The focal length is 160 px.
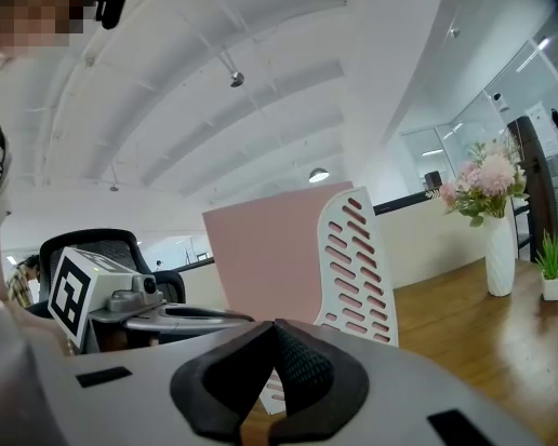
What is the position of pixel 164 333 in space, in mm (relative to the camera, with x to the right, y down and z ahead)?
(-82, 77, 86)

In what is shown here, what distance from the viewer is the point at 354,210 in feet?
0.772

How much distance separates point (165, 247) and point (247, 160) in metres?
4.124

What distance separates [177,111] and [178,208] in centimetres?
321.9

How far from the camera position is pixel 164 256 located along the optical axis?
16.419ft

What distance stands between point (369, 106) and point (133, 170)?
16.524ft

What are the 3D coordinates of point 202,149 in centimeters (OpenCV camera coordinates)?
(-175.6, -173.9, 347.7)

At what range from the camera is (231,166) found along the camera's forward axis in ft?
14.199

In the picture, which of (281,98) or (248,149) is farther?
(248,149)

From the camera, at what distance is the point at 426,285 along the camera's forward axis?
1.242 ft

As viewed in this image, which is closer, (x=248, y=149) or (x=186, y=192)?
(x=248, y=149)

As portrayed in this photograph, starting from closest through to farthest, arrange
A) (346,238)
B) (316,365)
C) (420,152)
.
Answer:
(316,365), (346,238), (420,152)

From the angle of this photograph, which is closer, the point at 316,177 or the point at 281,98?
the point at 281,98

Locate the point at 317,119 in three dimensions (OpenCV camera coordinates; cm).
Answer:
(87.5, -240.0, 342.9)

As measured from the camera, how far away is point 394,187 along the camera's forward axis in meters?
2.863

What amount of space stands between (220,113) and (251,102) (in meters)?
0.625

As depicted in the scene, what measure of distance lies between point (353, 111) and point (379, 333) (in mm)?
3795

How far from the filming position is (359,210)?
237 millimetres

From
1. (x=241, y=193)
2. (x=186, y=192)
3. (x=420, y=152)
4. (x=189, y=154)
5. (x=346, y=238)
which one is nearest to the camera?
(x=346, y=238)

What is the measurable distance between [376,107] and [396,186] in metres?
1.489

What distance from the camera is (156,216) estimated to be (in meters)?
4.190

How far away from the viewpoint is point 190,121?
264.6 centimetres

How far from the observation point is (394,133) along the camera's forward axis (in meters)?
2.274
